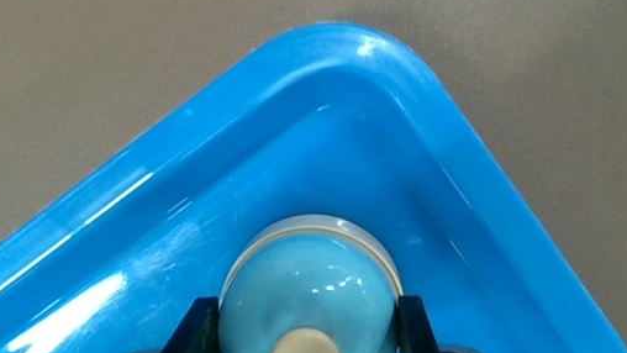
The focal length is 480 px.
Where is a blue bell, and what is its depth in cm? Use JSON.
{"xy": [306, 296], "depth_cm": 13.7}
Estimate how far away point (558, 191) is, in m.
0.174
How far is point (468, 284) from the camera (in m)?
0.172
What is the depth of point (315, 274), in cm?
13.9
